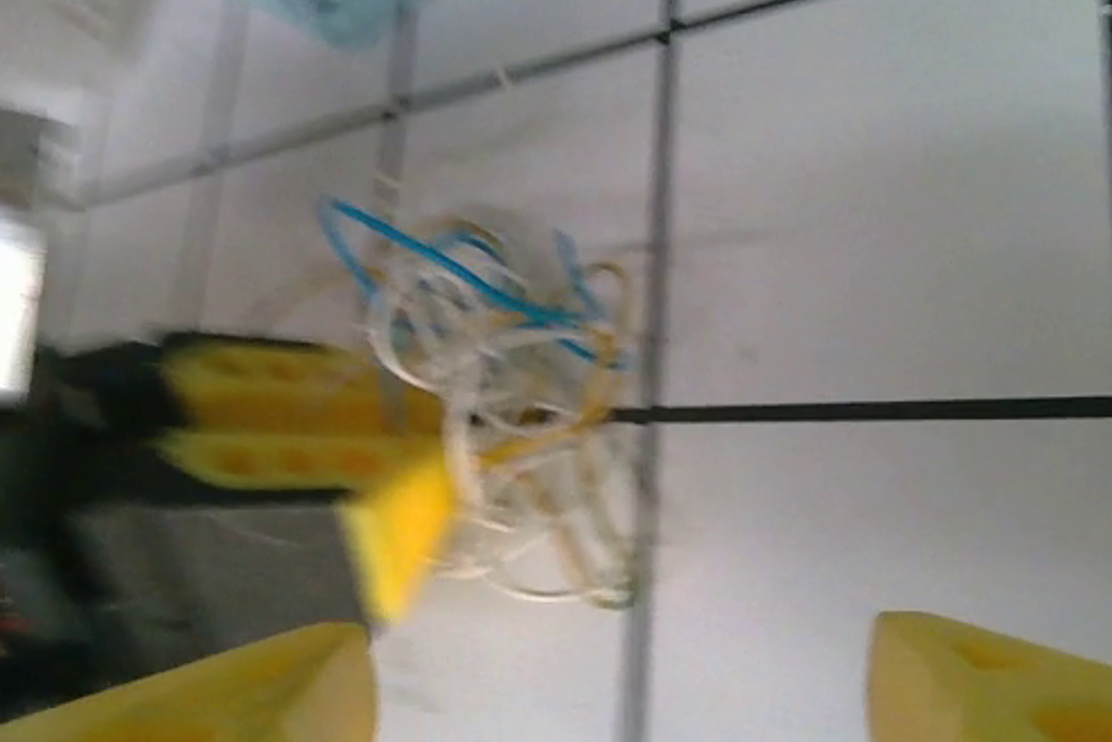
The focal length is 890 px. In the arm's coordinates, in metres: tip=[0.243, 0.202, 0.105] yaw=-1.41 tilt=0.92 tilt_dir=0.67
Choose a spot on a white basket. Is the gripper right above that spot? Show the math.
White basket: at (3, 1)
Spot straight below the gripper: (888, 640)
Error right in the image ≈ -0.289 m
Error up in the image ≈ 0.233 m
Image right, in the arm's axes = (cos(yaw), sin(yaw)) = (cos(-1.41), sin(-1.41)) = (0.160, -0.987)
Image up, in the arm's axes = (-sin(yaw), cos(yaw)) = (0.987, 0.160)
Move = error right * image right + error up * image up = -0.289 * (0.160, -0.987) + 0.233 * (0.987, 0.160) = (0.184, 0.323) m
Goal = tip + move = (0.243, 0.202) + (0.184, 0.323) = (0.427, 0.525) m
Length of the move = sqrt(0.184^2 + 0.323^2) = 0.372 m
Lined up (within 0.02 m)? 0.372 >= 0.02, so no
